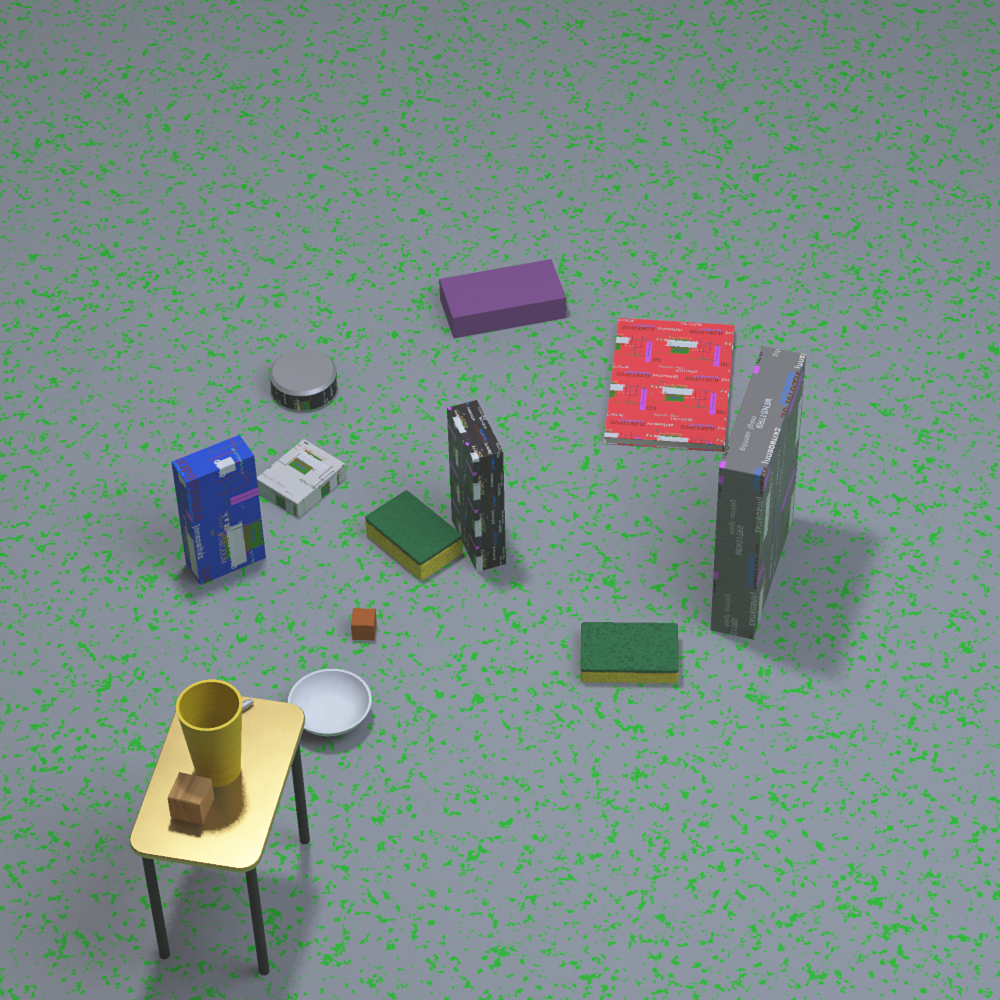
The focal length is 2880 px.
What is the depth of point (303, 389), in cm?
361.4
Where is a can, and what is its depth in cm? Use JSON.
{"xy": [303, 380], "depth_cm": 362.6}
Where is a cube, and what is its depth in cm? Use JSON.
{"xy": [363, 624], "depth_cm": 335.2}
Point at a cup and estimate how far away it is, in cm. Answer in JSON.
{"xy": [212, 729], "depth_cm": 287.8}
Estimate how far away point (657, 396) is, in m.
3.626
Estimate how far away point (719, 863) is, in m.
3.138
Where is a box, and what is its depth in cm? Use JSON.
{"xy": [477, 485], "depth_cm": 333.5}
